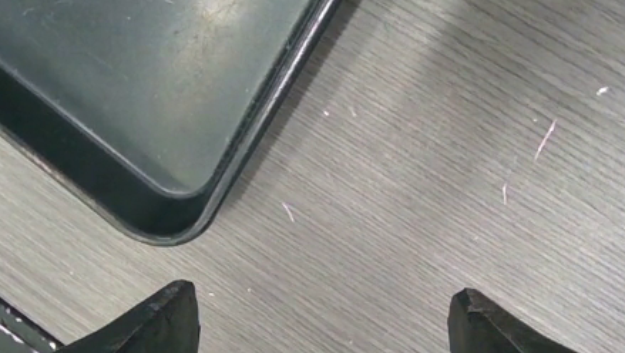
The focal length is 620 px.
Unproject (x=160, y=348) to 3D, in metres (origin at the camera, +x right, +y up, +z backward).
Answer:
(-0.029, -0.033, -0.116)

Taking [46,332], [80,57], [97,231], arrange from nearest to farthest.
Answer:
[80,57] → [97,231] → [46,332]

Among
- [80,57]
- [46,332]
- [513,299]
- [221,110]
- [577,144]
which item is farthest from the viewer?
[46,332]

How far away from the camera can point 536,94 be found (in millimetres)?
218

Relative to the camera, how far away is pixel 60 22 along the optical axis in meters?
0.291

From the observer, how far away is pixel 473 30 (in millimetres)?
220

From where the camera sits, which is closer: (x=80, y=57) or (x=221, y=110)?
(x=221, y=110)

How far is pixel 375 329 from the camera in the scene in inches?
11.08

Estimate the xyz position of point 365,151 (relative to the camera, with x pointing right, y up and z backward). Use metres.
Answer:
(0.022, 0.010, -0.253)

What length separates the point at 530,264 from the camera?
0.240m

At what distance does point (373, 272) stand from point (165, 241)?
9.5 cm

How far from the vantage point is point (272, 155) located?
0.271m

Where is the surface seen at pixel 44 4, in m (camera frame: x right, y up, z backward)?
(-0.122, 0.078, -0.291)

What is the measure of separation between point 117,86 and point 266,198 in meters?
0.087

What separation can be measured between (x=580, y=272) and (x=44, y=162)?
24.2 cm

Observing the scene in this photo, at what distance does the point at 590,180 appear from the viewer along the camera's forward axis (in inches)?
8.68

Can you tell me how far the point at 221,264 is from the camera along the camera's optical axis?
30.5cm

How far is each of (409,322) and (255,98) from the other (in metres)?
0.119

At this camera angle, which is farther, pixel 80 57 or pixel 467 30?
pixel 80 57

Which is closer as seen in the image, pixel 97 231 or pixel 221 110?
pixel 221 110

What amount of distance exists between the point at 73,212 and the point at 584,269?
0.836 feet

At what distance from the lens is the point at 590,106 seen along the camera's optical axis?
0.213 metres
